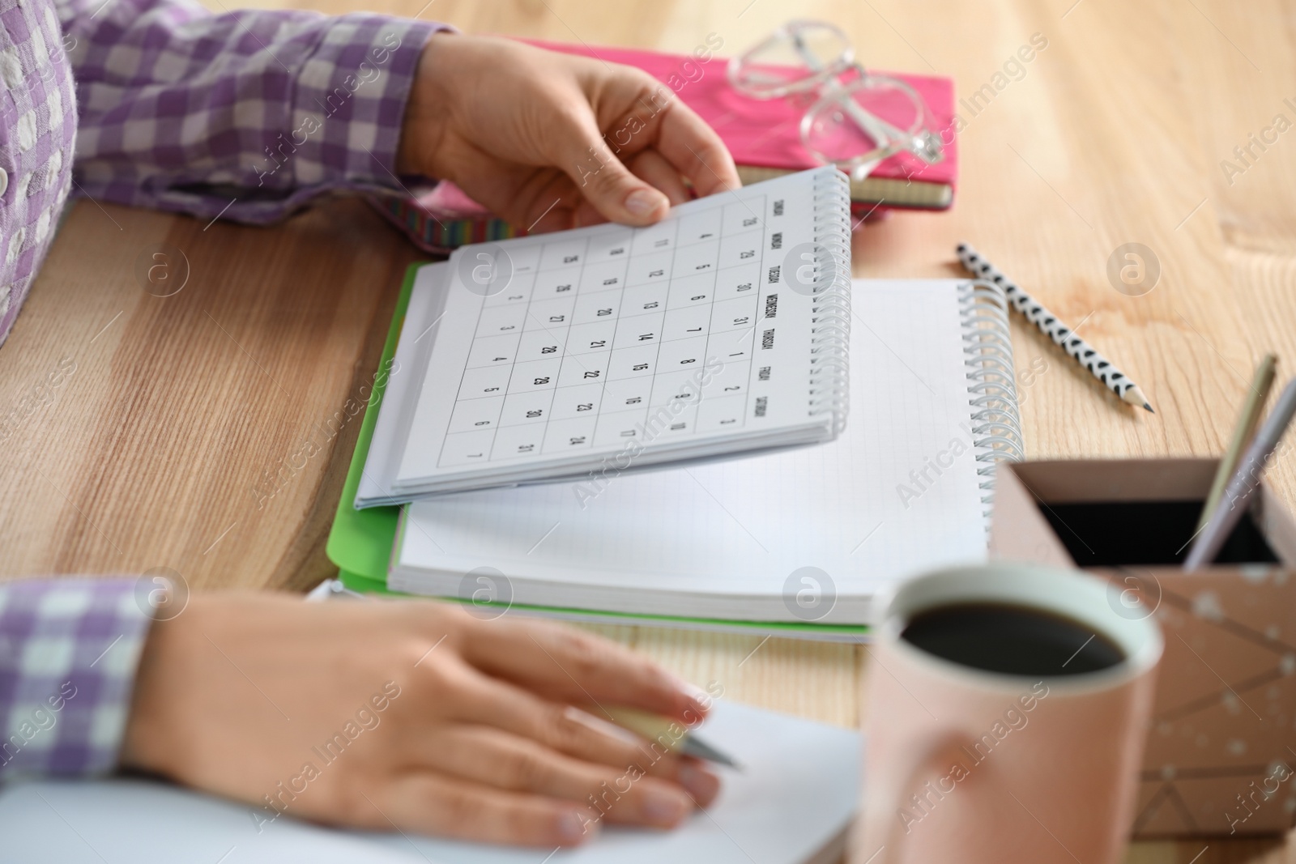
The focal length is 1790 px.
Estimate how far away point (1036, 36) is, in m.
0.802
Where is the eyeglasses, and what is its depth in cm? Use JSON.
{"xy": [842, 99], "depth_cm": 70.0}
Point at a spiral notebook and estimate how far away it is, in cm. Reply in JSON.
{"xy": [760, 503], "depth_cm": 53.2}
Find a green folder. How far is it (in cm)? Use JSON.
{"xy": [380, 533], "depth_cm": 53.1}
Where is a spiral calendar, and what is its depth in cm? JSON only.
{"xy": [625, 346], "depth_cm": 55.6}
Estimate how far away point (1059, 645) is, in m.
0.406
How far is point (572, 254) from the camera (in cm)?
60.6
